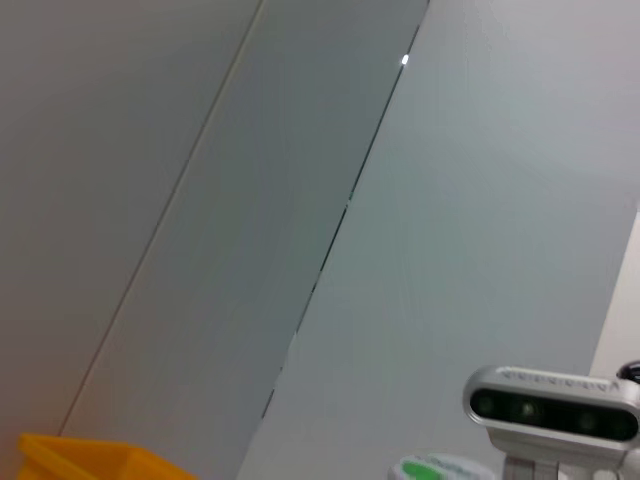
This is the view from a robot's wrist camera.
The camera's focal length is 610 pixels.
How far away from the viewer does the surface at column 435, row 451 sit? 825 millimeters
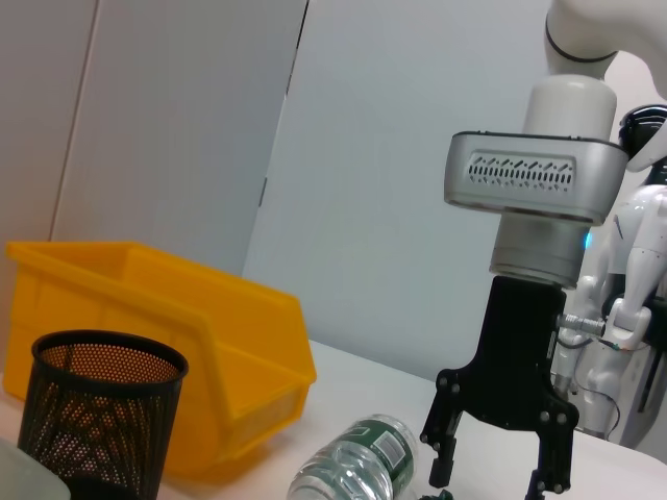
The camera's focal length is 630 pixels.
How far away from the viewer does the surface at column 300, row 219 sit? 914 millimeters
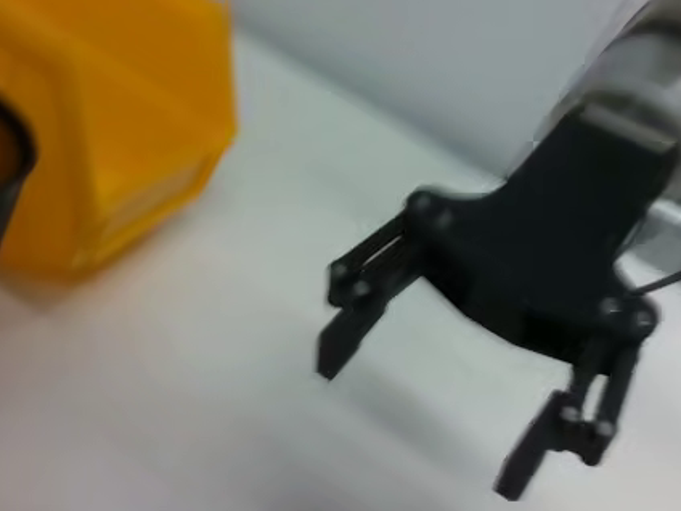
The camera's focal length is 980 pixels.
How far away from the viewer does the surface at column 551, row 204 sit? 365 millimeters
